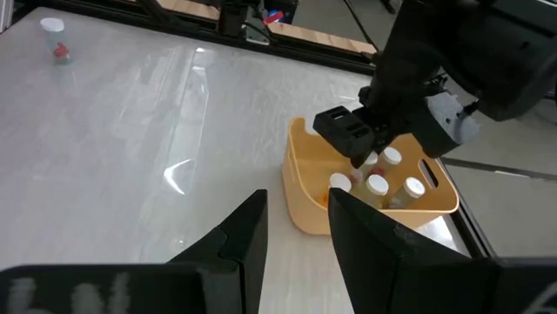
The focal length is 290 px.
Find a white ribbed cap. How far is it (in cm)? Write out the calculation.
Pixel: (376, 183)
Opposite edges: (367, 179), (387, 190)
Apparent size = sqrt((387 - 367)^2 + (190 - 179)^2) = 23 px
Real size ≈ 2.6 cm
Distance from the camera = focal length * real size / apparent size = 290 * 2.6 / 23 = 32.8 cm
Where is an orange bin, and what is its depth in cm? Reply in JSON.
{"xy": [314, 160], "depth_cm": 41.6}
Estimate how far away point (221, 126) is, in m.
0.430
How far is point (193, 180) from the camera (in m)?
0.354
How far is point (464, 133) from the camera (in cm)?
24.7
